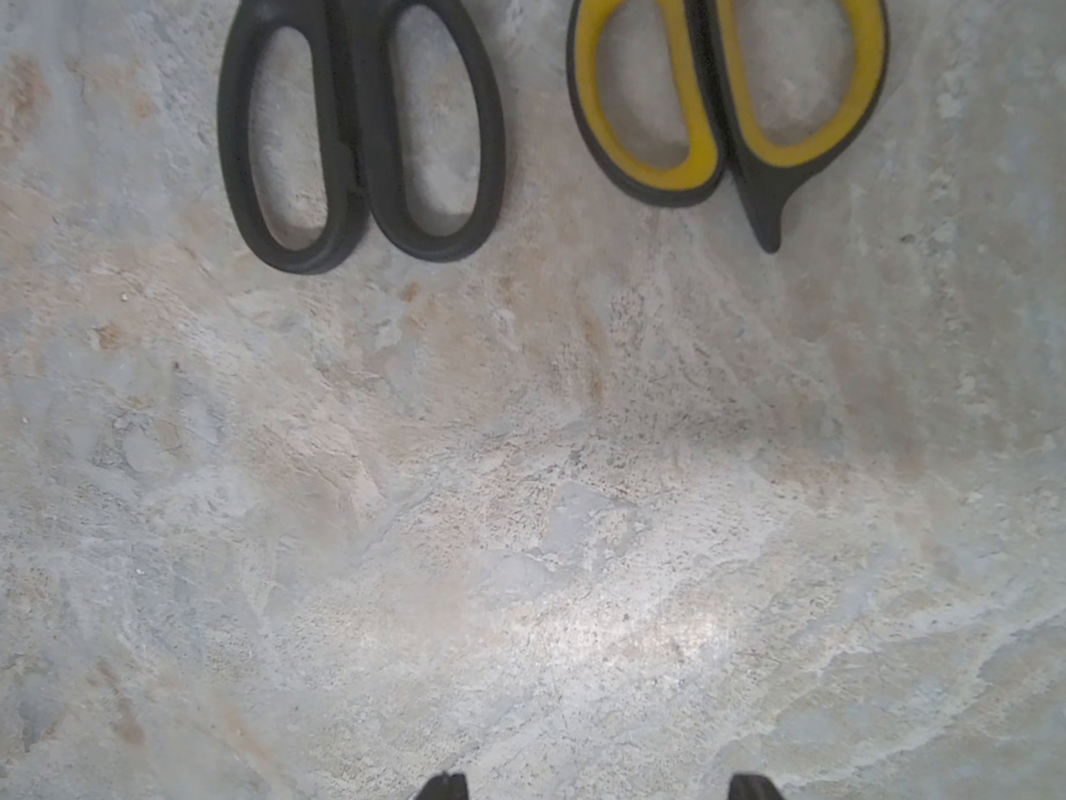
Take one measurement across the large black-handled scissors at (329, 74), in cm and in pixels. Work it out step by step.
Actual size ~ 6.8 cm
Edges: (219, 84), (489, 60)
Apparent size = sqrt((489 - 219)**2 + (84 - 60)**2) = 271 px
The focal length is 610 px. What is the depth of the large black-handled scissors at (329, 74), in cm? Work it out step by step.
Depth = focal length * actual size / apparent size = 610 * 6.8 / 271 = 15.3 cm
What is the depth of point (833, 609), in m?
0.17
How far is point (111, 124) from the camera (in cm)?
16.3
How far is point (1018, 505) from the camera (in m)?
0.15
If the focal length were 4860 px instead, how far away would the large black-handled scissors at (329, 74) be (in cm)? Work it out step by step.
Depth = focal length * actual size / apparent size = 4860 * 6.8 / 271 = 121.9 cm
